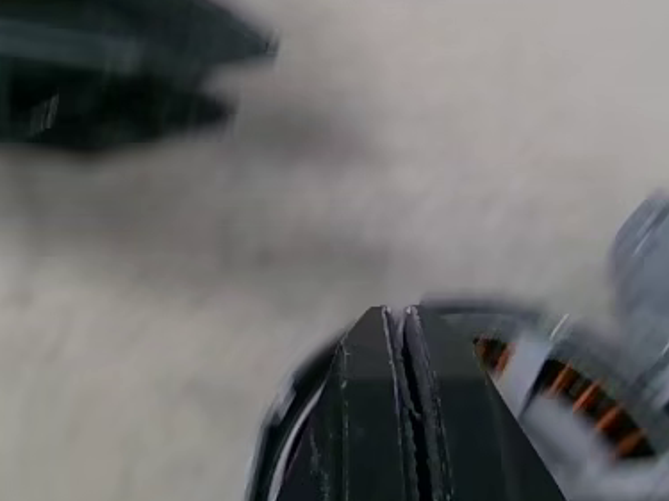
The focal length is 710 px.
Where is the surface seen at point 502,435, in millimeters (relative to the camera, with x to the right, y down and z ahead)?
(17, 19, 73)

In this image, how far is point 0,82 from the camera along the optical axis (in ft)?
0.458

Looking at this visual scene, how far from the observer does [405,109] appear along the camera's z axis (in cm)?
22.7

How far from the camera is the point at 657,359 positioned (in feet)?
0.479

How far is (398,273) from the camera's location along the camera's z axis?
0.614 feet

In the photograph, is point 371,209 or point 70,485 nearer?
point 70,485

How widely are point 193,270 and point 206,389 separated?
0.038 m

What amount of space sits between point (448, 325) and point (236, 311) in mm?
104

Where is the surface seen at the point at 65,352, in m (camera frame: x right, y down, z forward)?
(-0.070, 0.026, 0.184)

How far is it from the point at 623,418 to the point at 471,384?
72 mm

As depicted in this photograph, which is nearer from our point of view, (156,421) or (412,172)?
(156,421)

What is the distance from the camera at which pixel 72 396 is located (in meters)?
0.175

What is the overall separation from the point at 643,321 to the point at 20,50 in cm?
13.9

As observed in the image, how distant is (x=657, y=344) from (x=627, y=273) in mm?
20

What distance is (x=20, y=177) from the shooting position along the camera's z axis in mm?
231

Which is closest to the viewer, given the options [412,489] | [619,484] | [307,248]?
[412,489]

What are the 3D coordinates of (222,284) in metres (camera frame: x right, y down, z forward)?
(-0.030, 0.009, 0.192)

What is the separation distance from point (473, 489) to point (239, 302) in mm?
126

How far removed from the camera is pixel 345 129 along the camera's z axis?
0.225m

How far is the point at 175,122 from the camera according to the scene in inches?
6.30

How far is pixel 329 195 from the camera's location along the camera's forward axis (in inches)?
8.19

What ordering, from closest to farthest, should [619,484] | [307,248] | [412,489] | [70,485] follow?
[412,489]
[619,484]
[70,485]
[307,248]

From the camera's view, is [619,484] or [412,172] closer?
[619,484]
